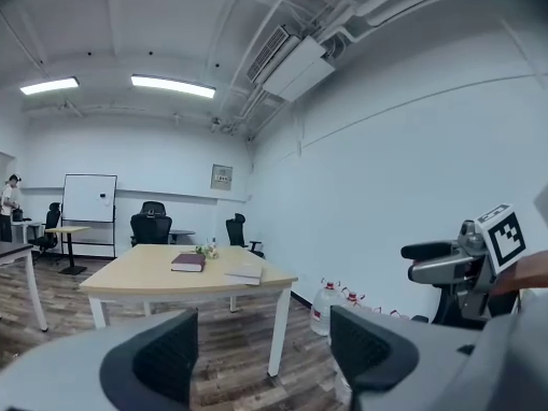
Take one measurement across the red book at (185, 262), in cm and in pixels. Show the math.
Actual size ≈ 17.5 cm
Edges: (171, 262), (205, 262)
Size in pixels = 205 − 171 = 34 px
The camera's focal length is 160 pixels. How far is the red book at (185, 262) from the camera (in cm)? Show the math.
Depth = focal length × actual size / size in pixels = 160 × 17.5 / 34 = 82.4 cm
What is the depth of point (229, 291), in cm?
67.8
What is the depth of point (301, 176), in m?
2.13
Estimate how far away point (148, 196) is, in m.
2.87
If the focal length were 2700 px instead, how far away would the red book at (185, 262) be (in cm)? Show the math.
Depth = focal length × actual size / size in pixels = 2700 × 17.5 / 34 = 1389.7 cm
